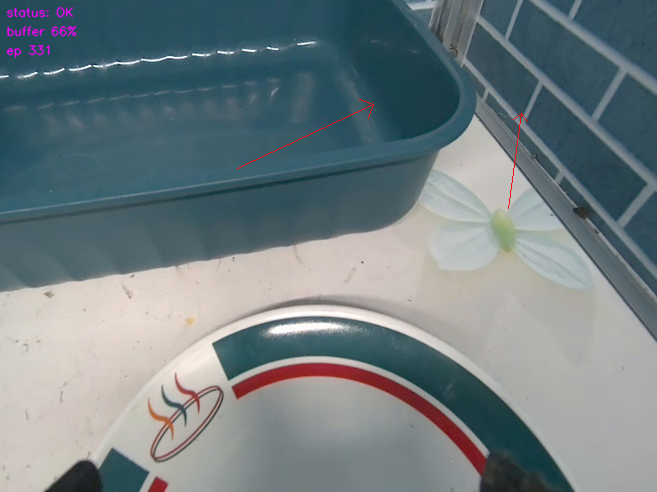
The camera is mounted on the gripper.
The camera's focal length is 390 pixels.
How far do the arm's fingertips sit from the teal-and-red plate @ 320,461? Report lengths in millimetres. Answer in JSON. {"answer_mm": 74}
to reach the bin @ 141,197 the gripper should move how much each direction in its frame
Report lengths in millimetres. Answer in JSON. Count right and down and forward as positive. {"right_mm": -55, "down_mm": -37, "forward_mm": 87}
